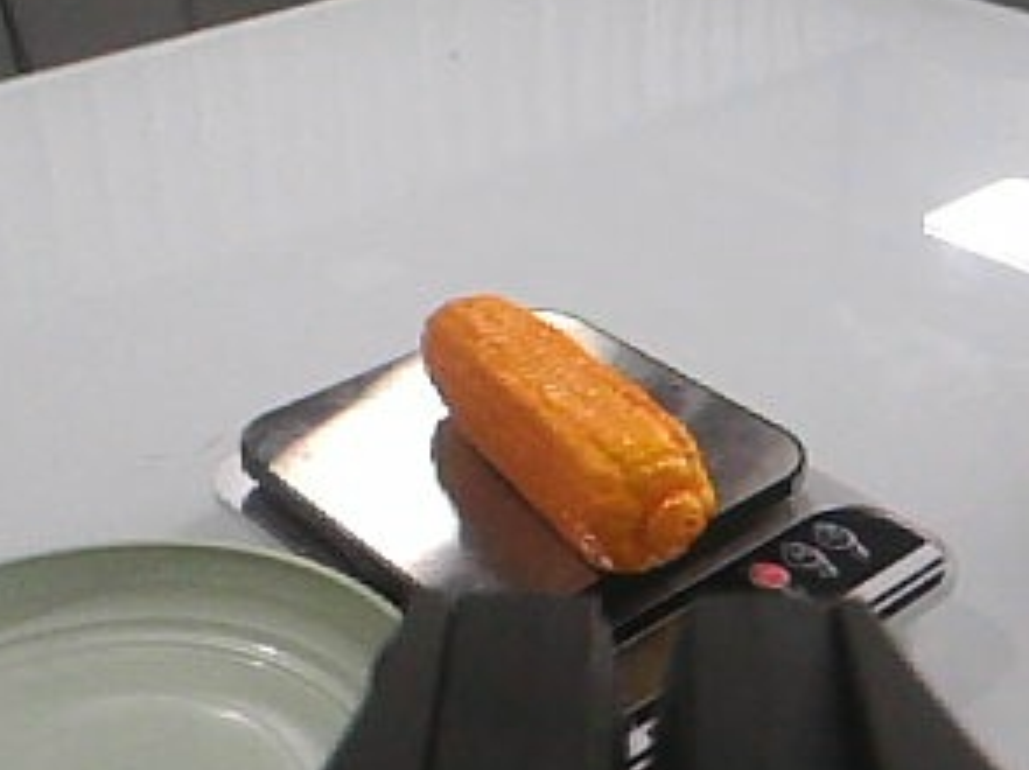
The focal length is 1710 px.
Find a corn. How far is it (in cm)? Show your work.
Pixel: (575, 435)
Edge pixels: (510, 482), (619, 373)
Apparent size = sqrt((619 - 510)^2 + (482 - 373)^2) = 154 px
True size: about 4.5 cm
Distance from the camera = focal length * true size / apparent size = 1710 * 4.5 / 154 = 50.0 cm
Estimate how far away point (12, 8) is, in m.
1.232
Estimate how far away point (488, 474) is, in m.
0.527
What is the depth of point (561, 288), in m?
0.718
